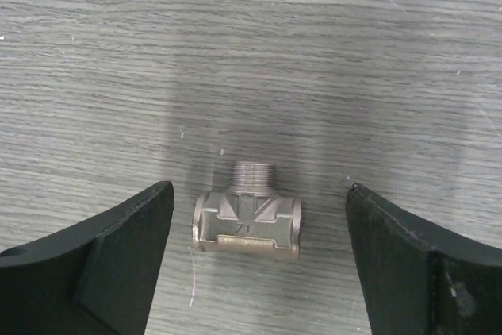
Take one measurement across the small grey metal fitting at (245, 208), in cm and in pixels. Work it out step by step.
True span ≈ 4.3 cm
Edge pixels: (195, 204), (301, 213)
Apparent span = √((301 - 195)² + (213 - 204)²) = 106 px
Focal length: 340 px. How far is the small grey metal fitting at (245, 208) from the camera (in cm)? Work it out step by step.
Depth = focal length · true span / apparent span = 340 · 4.3 / 106 = 13.8 cm
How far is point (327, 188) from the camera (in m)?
0.153
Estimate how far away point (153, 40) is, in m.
0.163
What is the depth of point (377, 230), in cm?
10.8
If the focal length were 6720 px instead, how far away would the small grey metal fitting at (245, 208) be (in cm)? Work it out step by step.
Depth = focal length · true span / apparent span = 6720 · 4.3 / 106 = 272.6 cm
